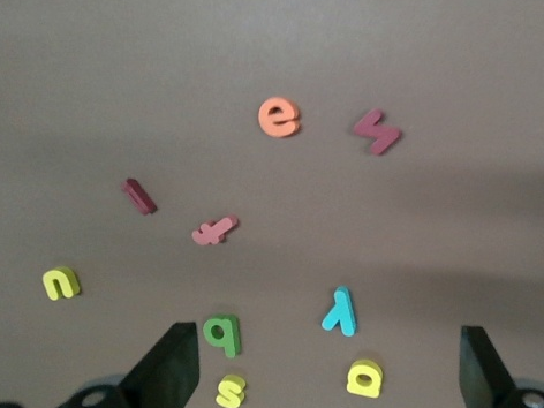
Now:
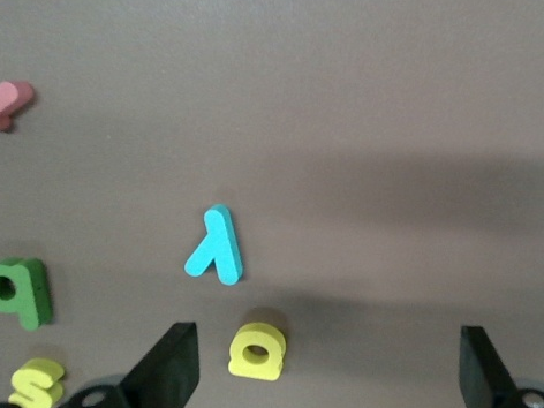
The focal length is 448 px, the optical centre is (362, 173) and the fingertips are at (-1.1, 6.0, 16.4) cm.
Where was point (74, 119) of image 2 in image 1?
[259, 236]
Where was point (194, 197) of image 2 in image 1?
[328, 283]
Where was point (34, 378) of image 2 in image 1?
[230, 387]
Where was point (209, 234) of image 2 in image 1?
[336, 304]
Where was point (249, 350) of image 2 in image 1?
[359, 377]
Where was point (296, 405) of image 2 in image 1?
out of view
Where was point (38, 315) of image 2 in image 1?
[235, 349]
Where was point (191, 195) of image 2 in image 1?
[326, 280]
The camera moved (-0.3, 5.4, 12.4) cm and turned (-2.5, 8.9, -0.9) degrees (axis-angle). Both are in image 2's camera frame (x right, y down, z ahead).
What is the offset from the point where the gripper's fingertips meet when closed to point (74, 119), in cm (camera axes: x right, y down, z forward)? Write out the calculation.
Match in image 1: (259, 236)
Lens distortion: small
Without the rotation = (259, 236) rotated by (2.5, -8.9, 0.9) degrees = (182, 217)
Disparity in x = 182 - 74 = 108 px
Pixels from centre = 182 - 362 = -180 px
Depth = (focal length × move right - pixels from centre × move ahead) / disparity = (448 × (-0.3) - (-180) × 12.4) / 108 = (-134.4 - (-2232)) / 108 = 2097.6 / 108 = 19.4 cm
Right of the camera = (x - centre x) × depth / focal length = (74 - 362) × 19.4 / 448 = -12.5 cm
Down from the camera = (y - centre y) × depth / focal length = (119 - 173) × 19.4 / 448 = -2.3 cm
Offset = (right, down, depth) - fingertips = (-12.5, -2.3, 19.4) - (-1.1, 6.0, 16.4) = (-11.4, -8.3, 3.0) cm
Is that point where the fingertips would close? no
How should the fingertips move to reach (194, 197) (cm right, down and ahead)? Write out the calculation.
Match in image 1: (328, 283)
Lens distortion: small
Without the rotation = (328, 283) rotated by (2.5, -8.9, 0.9) degrees = (256, 264)
Disparity in y = 264 - 197 = 67 px
Pixels from centre = 264 - 173 = 91 px
Depth = (focal length × move down - pixels from centre × move ahead) / disparity = (448 × 5.4 - 91 × 12.4) / 67 = (2419.2 - 1128.4) / 67 = 1290.8 / 67 = 19.3 cm
Right of the camera = (x - centre x) × depth / focal length = (194 - 362) × 19.3 / 448 = -7.2 cm
Down from the camera = (y - centre y) × depth / focal length = (197 - 173) × 19.3 / 448 = 1.0 cm
Offset = (right, down, depth) - fingertips = (-7.2, 1.0, 19.3) - (-1.1, 6.0, 16.4) = (-6.1, -5.0, 2.9) cm
Is that point where the fingertips would close? no
